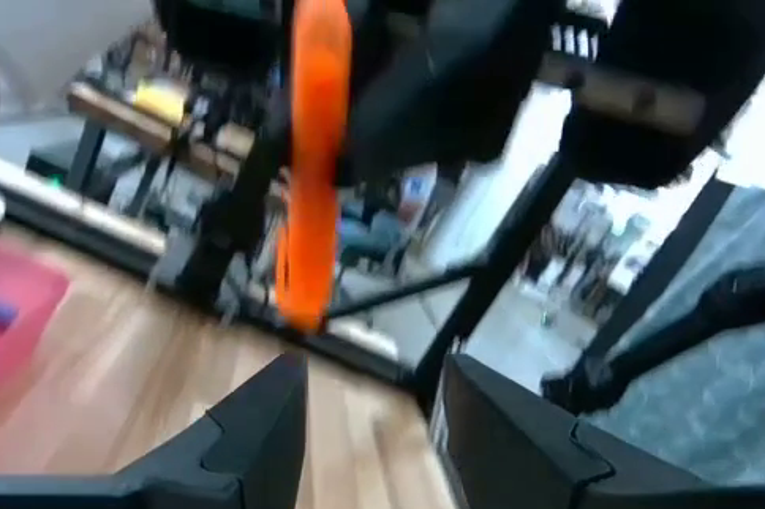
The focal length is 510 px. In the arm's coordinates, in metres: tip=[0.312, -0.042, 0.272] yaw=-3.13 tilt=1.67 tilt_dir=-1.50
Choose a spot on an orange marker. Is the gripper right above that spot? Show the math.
Orange marker: pixel (312, 158)
Spot straight below the gripper: below the picture
Offset right in the picture ≈ -0.035 m
Offset up in the picture ≈ 0.010 m
Picture right, in the arm's axes = (cos(yaw), sin(yaw)) = (cos(-3.13), sin(-3.13)) = (-1.000, -0.012)
Picture up, in the arm's axes = (-sin(yaw), cos(yaw)) = (0.012, -1.000)
Move = offset right × picture right + offset up × picture up = -0.035 × (-1.000, -0.012) + 0.010 × (0.012, -1.000) = (0.035, -0.010) m
New position = tip + move = (0.312, -0.042) + (0.035, -0.010) = (0.347, -0.052) m
Length of the move = √(0.035² + (-0.010)²) = 0.036 m
Lined up (within 0.02 m)? 0.036 ≥ 0.02, so no
